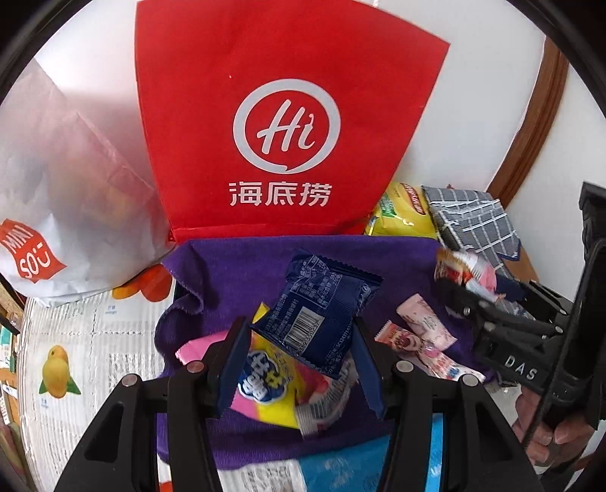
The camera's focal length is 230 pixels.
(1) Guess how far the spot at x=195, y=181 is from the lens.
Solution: 17.8 centimeters.
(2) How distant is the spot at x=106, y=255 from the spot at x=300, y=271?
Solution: 19.5 centimeters.
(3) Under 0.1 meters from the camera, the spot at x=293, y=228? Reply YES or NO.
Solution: NO.
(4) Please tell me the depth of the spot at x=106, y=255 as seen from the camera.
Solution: 17.0 centimeters.
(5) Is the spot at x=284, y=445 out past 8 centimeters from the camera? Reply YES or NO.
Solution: YES.
